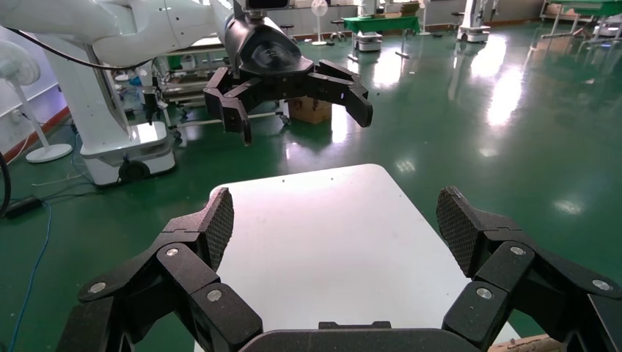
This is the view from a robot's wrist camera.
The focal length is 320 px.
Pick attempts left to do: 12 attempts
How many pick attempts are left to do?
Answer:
12 attempts
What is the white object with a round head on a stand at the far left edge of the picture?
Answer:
A standing fan
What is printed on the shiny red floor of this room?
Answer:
The floor is green, with no visible print.
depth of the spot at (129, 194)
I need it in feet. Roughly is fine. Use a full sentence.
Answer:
The distance between the lens and the spot at (129, 194) is 7 ft.
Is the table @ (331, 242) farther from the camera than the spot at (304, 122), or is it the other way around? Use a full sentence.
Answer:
In this photo, of the table @ (331, 242) and the spot at (304, 122), the more distant one is the spot at (304, 122).
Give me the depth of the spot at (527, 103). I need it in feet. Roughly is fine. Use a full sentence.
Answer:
In camera coordinates, the spot at (527, 103) has a depth of 12 ft.
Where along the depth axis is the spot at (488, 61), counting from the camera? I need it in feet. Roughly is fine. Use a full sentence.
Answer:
The spot at (488, 61) lies at roughly 17 ft from the camera.
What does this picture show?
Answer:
A black gripper faces an empty white tabletop, with a white robot arm and its own black gripper opposite, in a large room with a shiny green floor.
